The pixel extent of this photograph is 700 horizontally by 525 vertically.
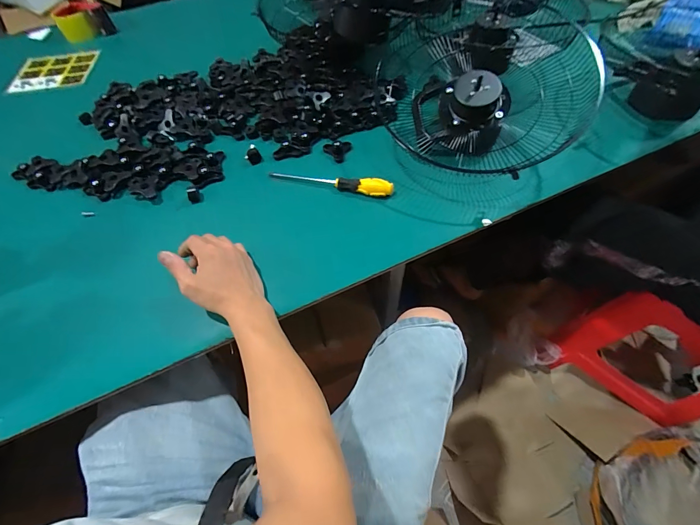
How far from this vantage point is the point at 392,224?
1.870ft

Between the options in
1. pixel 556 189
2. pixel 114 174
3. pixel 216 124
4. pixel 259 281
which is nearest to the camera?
pixel 259 281

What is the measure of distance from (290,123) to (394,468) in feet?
2.08

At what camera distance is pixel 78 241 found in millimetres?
567

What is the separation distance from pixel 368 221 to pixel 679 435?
3.038 feet

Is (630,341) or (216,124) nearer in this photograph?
(216,124)

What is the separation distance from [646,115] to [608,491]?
2.604 feet

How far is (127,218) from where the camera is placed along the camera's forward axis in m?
0.59

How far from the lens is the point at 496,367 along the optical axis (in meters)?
1.04

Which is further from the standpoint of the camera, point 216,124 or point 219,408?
point 216,124

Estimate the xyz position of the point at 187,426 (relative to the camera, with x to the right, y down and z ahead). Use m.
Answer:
(-0.232, 0.234, 0.474)

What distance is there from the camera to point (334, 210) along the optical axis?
0.59m

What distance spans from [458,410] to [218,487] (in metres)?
0.81

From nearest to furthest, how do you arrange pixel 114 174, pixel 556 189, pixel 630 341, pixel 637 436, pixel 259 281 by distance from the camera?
pixel 259 281
pixel 556 189
pixel 114 174
pixel 637 436
pixel 630 341

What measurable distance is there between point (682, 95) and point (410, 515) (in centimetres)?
85.9

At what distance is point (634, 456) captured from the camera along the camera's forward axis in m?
0.76

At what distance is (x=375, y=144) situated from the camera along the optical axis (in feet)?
2.14

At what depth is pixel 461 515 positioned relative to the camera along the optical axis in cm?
88.3

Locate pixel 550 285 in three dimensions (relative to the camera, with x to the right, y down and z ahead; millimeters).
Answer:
(609, 70, 1008)

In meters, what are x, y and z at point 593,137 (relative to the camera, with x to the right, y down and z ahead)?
(0.467, -0.239, 0.637)

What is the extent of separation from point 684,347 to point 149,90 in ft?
5.34

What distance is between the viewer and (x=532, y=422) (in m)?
0.98

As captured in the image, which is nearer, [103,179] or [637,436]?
[103,179]
